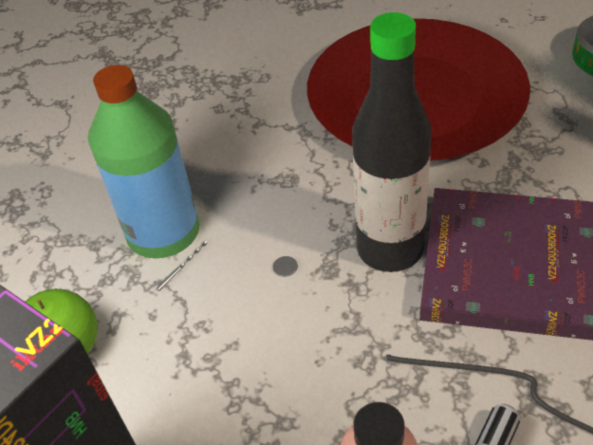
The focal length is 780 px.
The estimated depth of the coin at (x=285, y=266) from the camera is 68.6 cm.
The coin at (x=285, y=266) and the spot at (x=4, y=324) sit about 31.8 cm from each other.
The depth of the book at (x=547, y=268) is 64.1 cm.
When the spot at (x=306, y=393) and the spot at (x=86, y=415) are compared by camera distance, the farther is the spot at (x=306, y=393).
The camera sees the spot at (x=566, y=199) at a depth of 68.8 cm.
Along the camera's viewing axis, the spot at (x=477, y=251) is 65.8 cm out.
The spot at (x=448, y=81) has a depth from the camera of 83.0 cm.
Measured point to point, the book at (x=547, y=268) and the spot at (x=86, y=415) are 39.2 cm apart.
